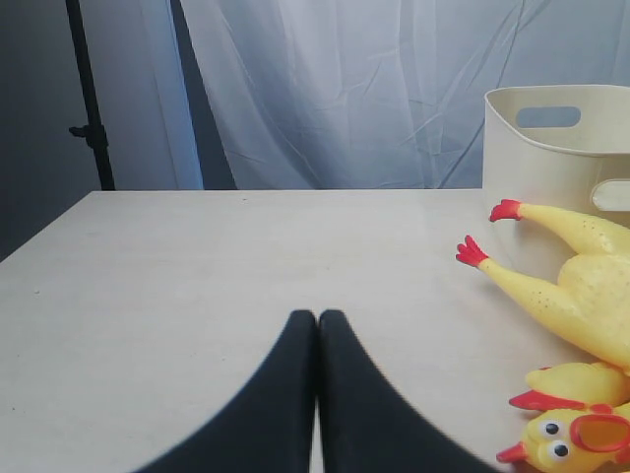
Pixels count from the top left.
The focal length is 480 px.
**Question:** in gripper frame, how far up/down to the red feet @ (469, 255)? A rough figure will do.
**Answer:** 12 centimetres down.

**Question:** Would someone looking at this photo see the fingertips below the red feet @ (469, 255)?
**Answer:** Yes.

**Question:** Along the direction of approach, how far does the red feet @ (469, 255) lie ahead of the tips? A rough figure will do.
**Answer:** Approximately 31 centimetres.

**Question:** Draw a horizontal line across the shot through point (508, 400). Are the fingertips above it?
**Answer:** Yes.

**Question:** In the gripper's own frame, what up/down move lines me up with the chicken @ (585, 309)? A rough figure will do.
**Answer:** 10 centimetres down.

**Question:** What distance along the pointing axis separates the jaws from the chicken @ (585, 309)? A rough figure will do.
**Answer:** Approximately 18 centimetres.

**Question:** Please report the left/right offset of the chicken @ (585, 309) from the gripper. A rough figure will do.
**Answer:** 18 centimetres right.

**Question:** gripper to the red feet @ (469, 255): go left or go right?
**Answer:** Right.

